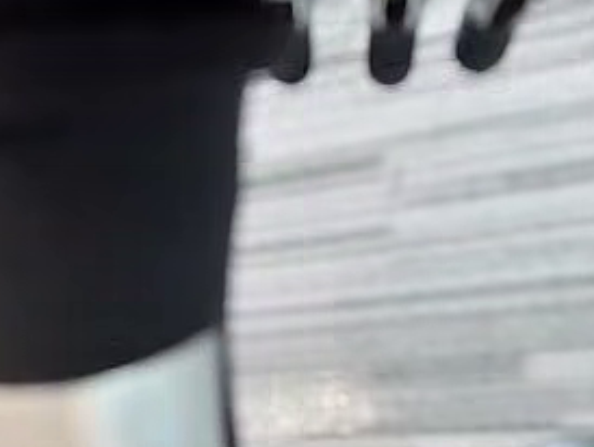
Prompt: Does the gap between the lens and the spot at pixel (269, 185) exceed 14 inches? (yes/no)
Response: Yes.

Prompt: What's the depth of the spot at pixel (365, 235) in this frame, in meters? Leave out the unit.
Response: 0.609

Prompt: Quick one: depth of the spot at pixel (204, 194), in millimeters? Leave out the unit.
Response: 55

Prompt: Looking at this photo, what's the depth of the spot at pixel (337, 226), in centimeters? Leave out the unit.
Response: 62.1

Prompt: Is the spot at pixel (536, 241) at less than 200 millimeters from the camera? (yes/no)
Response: No.

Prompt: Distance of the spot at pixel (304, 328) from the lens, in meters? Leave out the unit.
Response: 0.609

